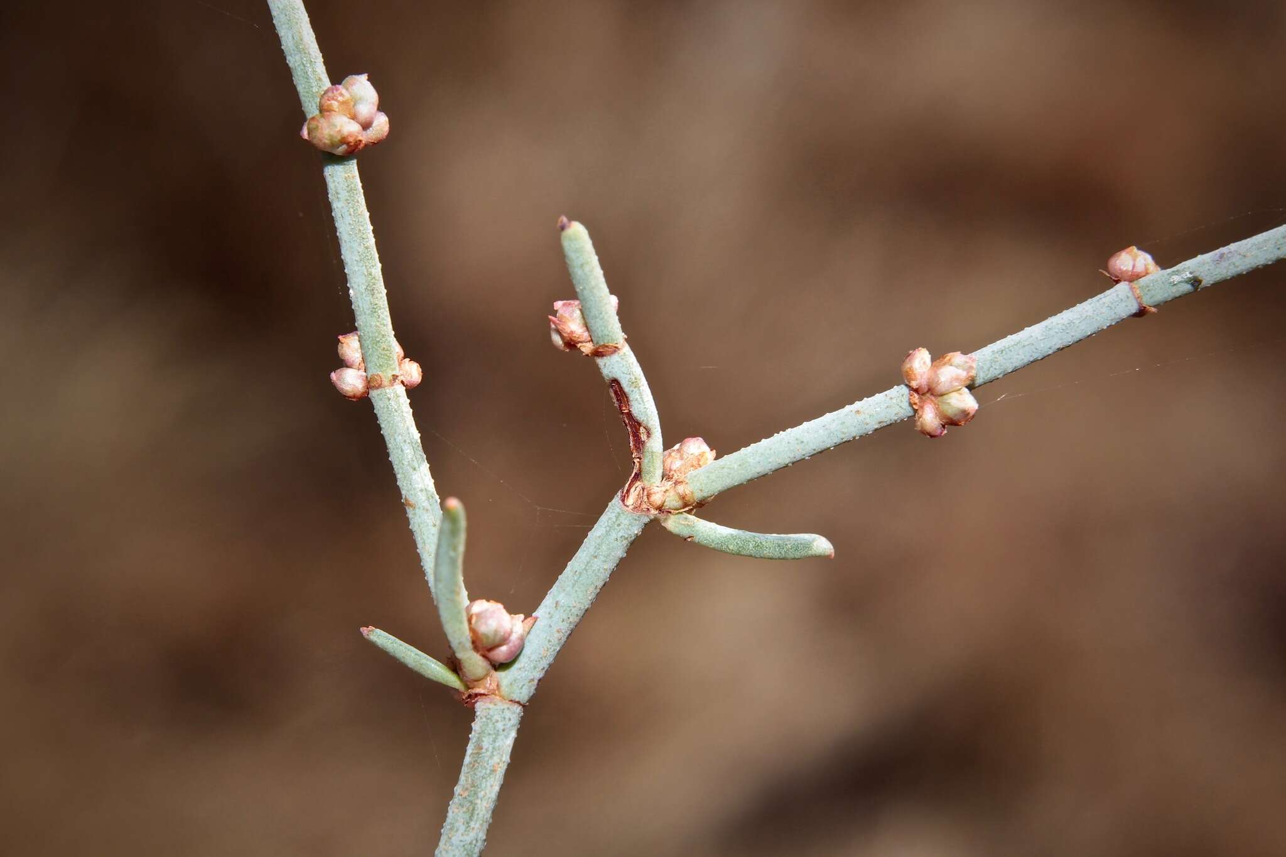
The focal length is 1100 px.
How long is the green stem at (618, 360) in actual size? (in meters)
0.013 metres.
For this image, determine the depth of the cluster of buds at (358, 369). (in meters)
0.060 metres.
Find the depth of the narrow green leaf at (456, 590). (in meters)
0.050 metres.
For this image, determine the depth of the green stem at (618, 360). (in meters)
0.054 metres.
